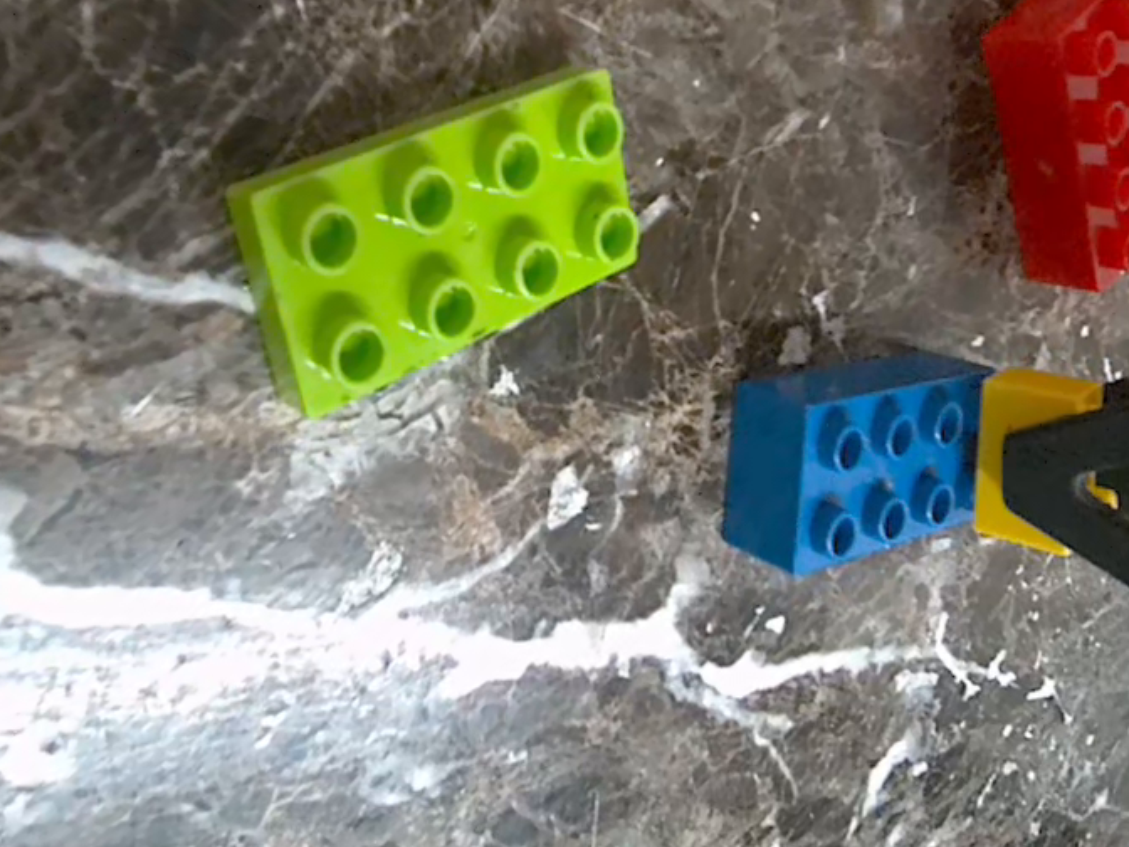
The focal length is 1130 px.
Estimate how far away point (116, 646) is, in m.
0.157
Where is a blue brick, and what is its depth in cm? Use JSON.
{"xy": [852, 468], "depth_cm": 22.0}
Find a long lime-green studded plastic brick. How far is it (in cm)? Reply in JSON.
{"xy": [437, 231], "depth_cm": 16.3}
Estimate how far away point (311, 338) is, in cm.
15.7
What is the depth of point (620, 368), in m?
0.206
